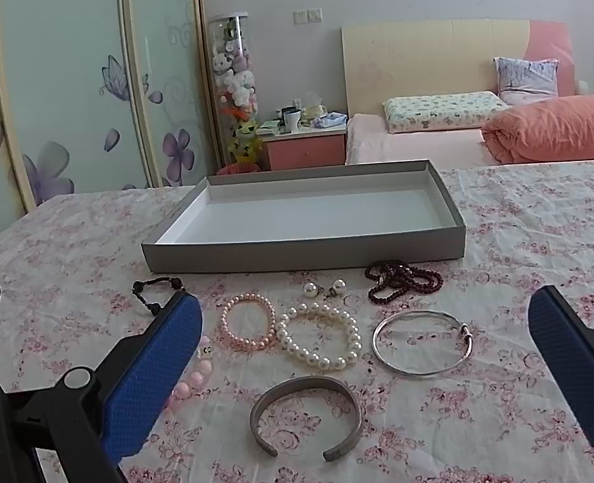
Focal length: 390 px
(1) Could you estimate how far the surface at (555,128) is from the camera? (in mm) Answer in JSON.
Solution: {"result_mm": 1046}
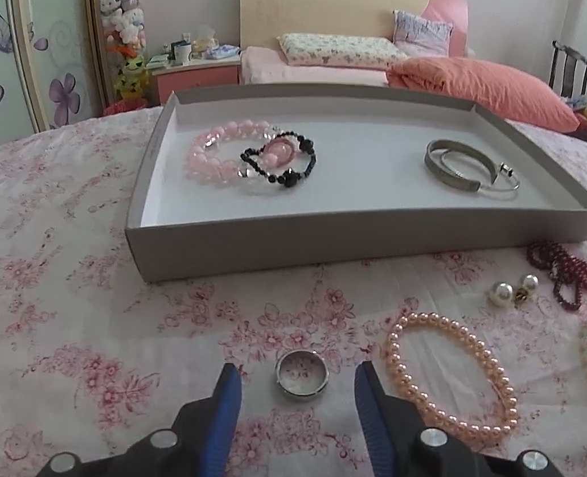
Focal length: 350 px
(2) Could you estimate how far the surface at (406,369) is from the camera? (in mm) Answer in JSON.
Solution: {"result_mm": 134}
